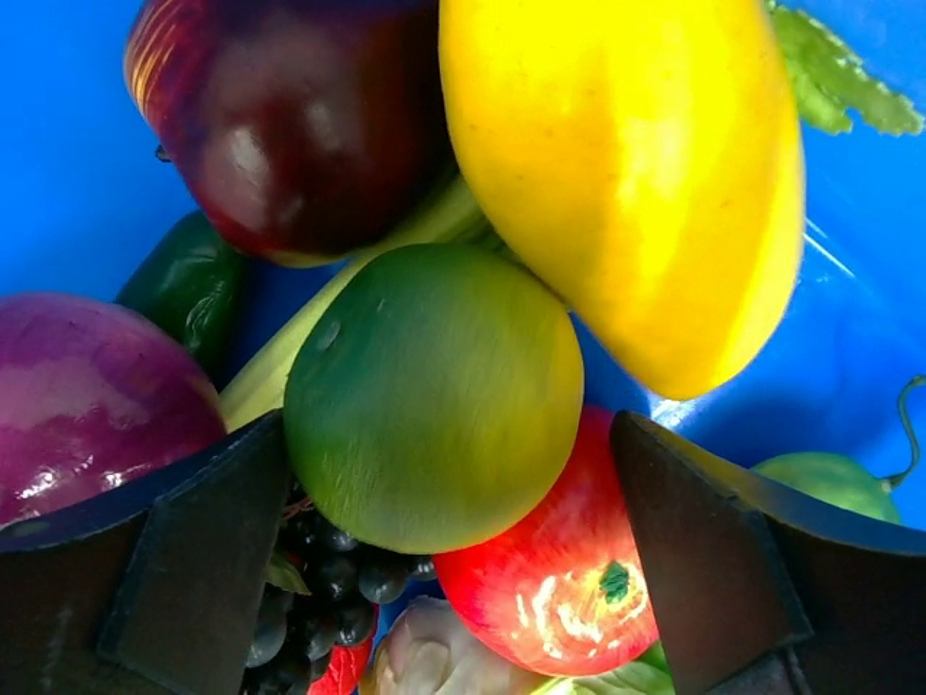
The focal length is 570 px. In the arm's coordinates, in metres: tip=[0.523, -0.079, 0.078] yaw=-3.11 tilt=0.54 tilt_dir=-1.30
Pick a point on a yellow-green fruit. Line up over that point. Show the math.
Yellow-green fruit: pixel (431, 401)
Going straight down, the gripper lands at: (458, 425)
Gap right in the image ≈ 0.000 m
Gap up in the image ≈ 0.022 m
Image right, in the arm's axes = (cos(yaw), sin(yaw)) = (cos(-3.11), sin(-3.11)) = (-1.000, -0.032)
Image up, in the arm's axes = (-sin(yaw), cos(yaw)) = (0.032, -1.000)
Move = gap right · image right + gap up · image up = 0.000 · (-1.000, -0.032) + 0.022 · (0.032, -1.000) = (0.001, -0.022) m
Goal = tip + move = (0.523, -0.079) + (0.001, -0.022) = (0.524, -0.101) m
Length of the move = √(0.001² + (-0.022)²) = 0.022 m
Already lined up (within 0.02 m)? 0.022 ≥ 0.02, so no
